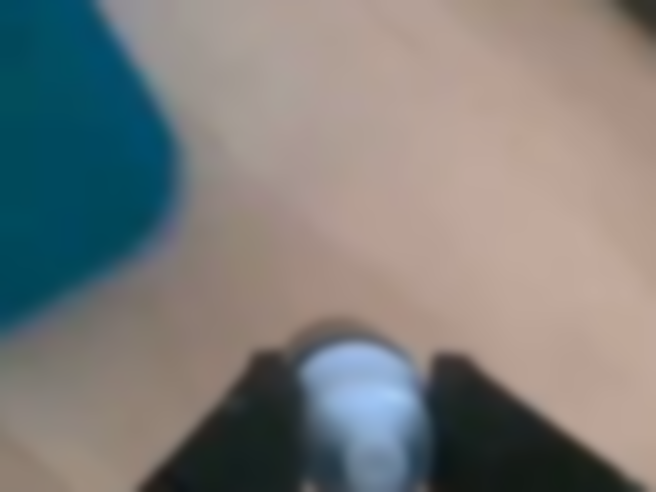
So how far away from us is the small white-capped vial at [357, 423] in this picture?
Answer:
9.1 centimeters.
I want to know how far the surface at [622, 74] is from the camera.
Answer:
26.1 centimeters.
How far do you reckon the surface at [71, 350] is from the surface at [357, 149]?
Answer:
9.1 centimeters.
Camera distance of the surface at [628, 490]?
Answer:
7.4 centimeters.
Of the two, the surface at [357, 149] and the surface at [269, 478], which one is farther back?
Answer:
The surface at [357, 149].
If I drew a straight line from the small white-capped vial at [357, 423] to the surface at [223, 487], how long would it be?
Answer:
2.2 centimeters.
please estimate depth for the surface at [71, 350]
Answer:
23.7 centimeters.
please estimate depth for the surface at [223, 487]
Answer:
7.2 centimeters.
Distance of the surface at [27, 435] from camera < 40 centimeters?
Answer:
Yep.
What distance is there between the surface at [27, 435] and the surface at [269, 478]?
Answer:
17.9 centimeters.
